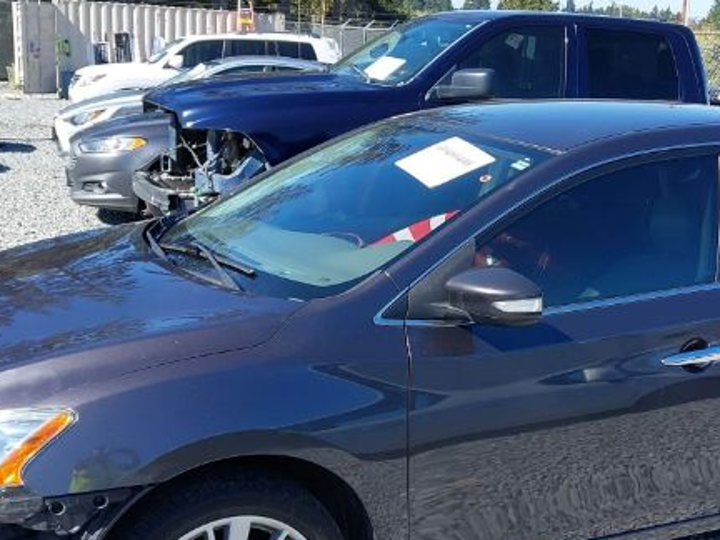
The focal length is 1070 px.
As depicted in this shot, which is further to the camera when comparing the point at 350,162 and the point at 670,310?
the point at 350,162

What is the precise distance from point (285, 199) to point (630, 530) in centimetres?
175

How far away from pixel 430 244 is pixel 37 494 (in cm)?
131

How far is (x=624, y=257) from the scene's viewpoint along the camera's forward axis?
346cm

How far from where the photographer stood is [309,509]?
2955 mm

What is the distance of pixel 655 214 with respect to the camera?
355 centimetres

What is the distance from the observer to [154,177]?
8.17m

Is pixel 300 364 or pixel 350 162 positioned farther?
pixel 350 162

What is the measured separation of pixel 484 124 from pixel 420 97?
12.1 ft

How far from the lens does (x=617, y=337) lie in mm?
3314

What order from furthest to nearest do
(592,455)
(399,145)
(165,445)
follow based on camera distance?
(399,145), (592,455), (165,445)

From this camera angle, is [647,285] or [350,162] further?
[350,162]

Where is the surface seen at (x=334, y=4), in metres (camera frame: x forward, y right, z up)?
(54.46, -1.20, 13.19)

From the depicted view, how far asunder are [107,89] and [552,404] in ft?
50.5

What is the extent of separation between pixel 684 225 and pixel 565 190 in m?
0.48

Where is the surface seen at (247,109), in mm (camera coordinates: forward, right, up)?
(7164, -724, 1045)

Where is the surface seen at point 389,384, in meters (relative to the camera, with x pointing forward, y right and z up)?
(3.03, 0.08, -0.33)

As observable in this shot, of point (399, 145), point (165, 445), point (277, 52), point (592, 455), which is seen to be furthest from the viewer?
point (277, 52)

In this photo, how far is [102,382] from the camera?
9.22 ft

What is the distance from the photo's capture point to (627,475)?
339 centimetres

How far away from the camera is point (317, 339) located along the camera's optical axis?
300 centimetres

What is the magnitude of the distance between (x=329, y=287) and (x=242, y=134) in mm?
4088

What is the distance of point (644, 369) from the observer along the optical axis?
3.34 m
